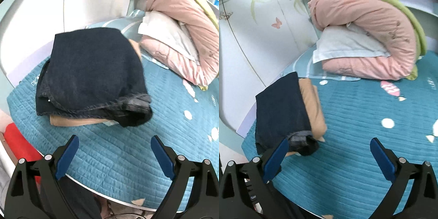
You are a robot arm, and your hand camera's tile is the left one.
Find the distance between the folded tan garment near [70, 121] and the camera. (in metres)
approximately 0.230 metres

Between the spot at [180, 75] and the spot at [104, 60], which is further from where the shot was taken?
the spot at [180, 75]

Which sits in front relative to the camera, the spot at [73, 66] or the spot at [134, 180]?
the spot at [134, 180]

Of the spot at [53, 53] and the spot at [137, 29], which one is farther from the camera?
the spot at [137, 29]

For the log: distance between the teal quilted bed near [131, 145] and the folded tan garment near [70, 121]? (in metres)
approximately 0.158 metres

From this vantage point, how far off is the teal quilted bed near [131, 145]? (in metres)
approximately 0.244 metres

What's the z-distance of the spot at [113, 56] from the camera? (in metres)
approximately 0.229 metres

